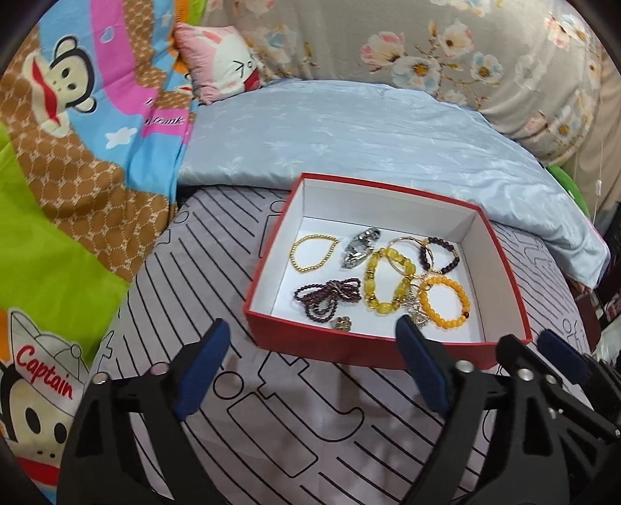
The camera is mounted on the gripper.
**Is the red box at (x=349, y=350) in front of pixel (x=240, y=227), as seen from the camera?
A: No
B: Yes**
B

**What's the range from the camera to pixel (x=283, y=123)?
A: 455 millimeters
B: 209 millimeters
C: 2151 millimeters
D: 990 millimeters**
A

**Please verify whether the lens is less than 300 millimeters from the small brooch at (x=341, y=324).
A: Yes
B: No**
A

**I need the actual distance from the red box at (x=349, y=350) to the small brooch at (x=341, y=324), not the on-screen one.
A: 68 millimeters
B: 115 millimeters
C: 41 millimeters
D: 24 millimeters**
C

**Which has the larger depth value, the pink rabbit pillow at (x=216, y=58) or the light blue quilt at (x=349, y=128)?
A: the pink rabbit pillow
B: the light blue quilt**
A

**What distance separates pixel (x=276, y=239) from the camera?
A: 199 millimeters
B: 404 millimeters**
A

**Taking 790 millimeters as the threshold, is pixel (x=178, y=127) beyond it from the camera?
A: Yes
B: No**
B

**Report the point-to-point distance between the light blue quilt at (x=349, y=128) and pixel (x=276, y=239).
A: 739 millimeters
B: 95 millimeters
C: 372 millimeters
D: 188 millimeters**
C

